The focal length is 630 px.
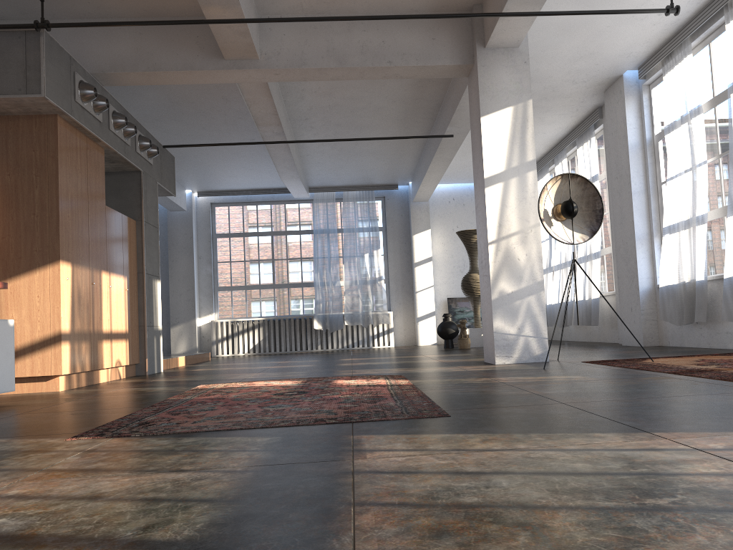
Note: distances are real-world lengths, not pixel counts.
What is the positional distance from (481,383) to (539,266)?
2551mm

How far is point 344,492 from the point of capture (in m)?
1.72

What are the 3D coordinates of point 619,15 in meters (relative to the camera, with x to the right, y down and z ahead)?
(2.65, -3.21, 7.45)

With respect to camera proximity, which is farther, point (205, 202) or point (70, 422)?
point (205, 202)

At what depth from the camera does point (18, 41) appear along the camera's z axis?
578 cm

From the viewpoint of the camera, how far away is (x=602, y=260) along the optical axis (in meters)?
11.5

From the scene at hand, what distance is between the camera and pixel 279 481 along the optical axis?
1.88 meters

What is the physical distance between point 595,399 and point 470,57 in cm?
493

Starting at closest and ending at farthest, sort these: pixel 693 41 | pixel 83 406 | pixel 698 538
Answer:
pixel 698 538, pixel 83 406, pixel 693 41

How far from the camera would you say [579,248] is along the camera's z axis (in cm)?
1176

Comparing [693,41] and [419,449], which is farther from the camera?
[693,41]

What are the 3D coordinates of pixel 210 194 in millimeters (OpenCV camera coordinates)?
(-4405, -2275, 15278)

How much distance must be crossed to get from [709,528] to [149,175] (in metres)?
8.77

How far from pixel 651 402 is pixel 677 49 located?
654cm

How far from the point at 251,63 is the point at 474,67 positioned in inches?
97.5

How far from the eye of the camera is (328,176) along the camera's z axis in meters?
14.4

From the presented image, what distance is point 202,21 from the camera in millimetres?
5800

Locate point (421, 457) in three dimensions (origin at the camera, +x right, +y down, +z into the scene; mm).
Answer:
(96, 565, 2129)

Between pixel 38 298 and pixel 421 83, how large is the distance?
5807mm

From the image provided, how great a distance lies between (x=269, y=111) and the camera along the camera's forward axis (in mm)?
8679

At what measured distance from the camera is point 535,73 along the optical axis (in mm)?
9054

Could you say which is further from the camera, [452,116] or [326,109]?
[326,109]

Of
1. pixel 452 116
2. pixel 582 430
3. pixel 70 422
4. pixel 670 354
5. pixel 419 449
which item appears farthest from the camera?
pixel 452 116
